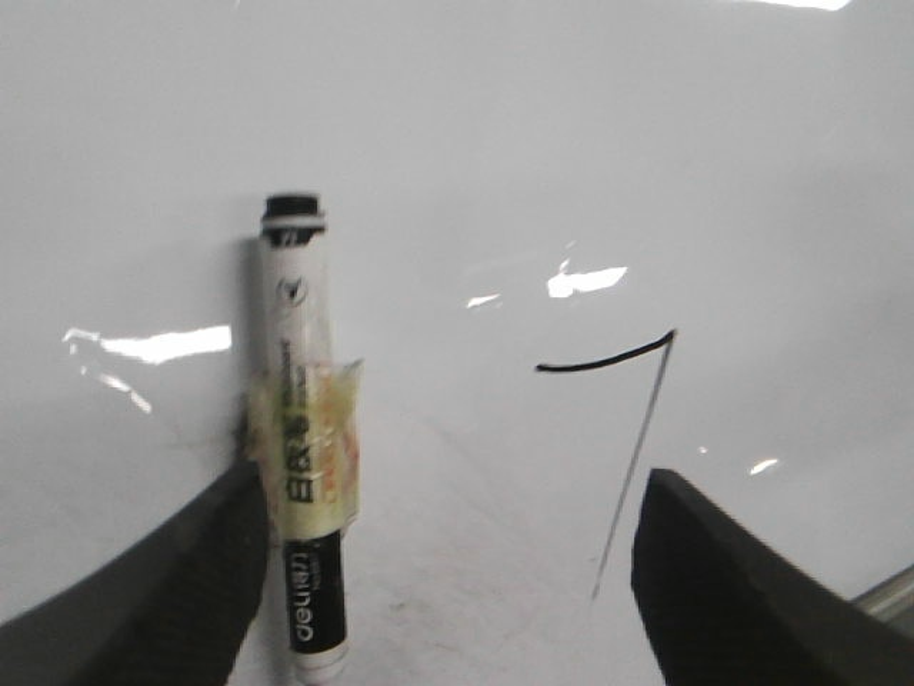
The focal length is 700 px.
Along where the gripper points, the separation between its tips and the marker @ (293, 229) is 64 mm.
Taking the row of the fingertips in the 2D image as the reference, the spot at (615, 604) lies below it.
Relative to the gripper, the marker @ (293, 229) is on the left.
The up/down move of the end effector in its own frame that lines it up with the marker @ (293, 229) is 33 mm up.
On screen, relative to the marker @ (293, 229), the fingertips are lower.
